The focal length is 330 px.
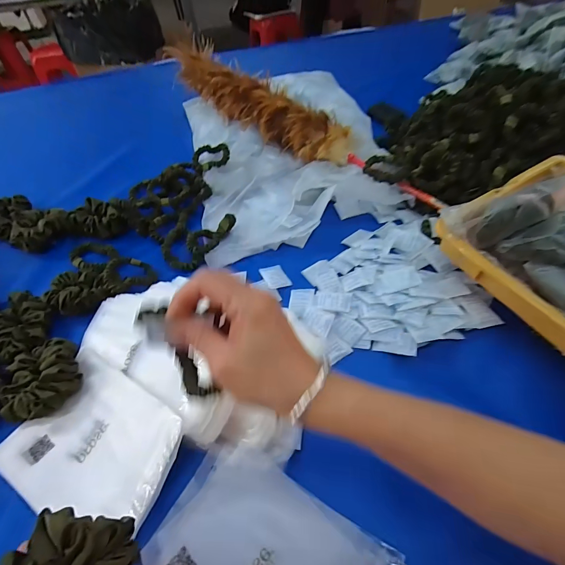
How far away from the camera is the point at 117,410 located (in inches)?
13.79

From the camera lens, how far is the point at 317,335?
392mm

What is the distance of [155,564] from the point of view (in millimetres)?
275

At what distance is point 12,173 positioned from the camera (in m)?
1.300

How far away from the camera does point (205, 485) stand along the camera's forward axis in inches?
12.31

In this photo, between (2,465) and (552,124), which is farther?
(552,124)

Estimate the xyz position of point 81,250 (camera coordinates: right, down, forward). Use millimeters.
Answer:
(-331, -54, 541)

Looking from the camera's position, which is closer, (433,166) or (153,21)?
(433,166)

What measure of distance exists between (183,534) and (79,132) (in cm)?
152.3

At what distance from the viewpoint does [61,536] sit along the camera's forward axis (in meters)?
0.229

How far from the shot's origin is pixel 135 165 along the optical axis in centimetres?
143.6

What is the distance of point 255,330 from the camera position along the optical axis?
20.3 cm

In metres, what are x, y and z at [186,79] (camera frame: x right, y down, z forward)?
(-0.224, -0.473, 0.763)

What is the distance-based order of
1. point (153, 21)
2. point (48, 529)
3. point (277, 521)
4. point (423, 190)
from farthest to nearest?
point (153, 21)
point (423, 190)
point (277, 521)
point (48, 529)

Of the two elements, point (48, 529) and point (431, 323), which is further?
point (431, 323)

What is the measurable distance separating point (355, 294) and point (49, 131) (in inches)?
58.47

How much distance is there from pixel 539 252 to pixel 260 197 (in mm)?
401

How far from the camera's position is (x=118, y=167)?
4.664 ft

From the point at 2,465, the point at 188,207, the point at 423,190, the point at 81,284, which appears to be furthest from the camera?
the point at 188,207

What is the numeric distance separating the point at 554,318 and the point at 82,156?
1.628m

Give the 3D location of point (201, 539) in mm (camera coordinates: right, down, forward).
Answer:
(-71, 226, 288)

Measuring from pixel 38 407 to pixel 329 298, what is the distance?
0.349 meters

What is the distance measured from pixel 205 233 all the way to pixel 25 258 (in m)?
0.317
